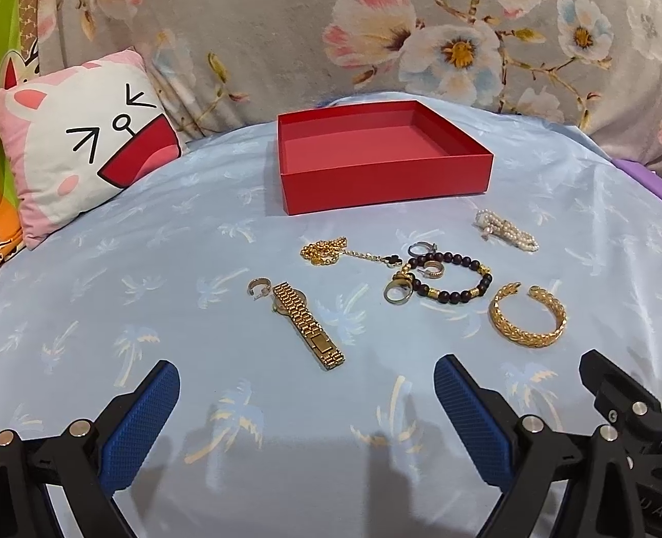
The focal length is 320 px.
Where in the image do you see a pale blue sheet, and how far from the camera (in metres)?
(48, 325), 0.201 metres

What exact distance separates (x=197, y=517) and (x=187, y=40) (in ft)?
2.34

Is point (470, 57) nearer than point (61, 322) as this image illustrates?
No

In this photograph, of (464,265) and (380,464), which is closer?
(380,464)

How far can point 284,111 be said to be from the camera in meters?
0.59

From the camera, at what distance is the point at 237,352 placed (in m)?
0.19

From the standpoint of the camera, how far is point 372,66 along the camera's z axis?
0.51 meters

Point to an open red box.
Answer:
[381,156]

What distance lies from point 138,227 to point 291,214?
20.0 cm

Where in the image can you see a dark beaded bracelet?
[450, 278]

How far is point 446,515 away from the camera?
0.10 meters

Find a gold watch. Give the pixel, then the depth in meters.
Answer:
[307,325], 0.197 meters

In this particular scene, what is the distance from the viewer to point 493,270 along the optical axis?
234 mm

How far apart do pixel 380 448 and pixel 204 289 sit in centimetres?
17.8

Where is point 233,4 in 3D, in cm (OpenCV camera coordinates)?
(-16.8, -49.3, 40.7)

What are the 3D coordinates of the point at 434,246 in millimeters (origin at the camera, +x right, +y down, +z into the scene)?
(87, -19, 253)

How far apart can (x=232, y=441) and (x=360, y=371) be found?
0.08 meters

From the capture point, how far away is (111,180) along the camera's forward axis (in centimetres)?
41.8

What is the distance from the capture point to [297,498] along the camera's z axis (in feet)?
0.38

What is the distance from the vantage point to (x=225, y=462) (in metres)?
0.13

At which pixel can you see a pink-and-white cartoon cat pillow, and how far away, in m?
(89,140), 0.373 m

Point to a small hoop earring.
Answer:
(259, 287)

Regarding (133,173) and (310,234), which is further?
(133,173)
